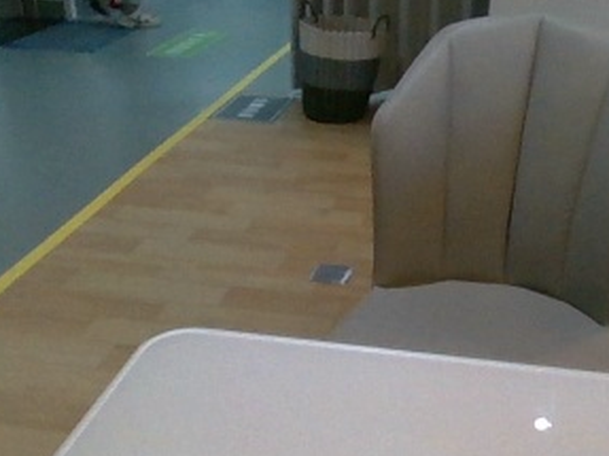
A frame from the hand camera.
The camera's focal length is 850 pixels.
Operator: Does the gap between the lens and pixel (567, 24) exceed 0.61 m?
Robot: Yes
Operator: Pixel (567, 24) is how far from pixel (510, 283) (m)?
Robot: 0.40
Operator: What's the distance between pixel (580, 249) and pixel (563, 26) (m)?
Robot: 0.32
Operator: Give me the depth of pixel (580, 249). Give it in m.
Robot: 1.24
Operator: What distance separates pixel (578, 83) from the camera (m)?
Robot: 1.18
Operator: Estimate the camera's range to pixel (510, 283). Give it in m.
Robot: 1.34
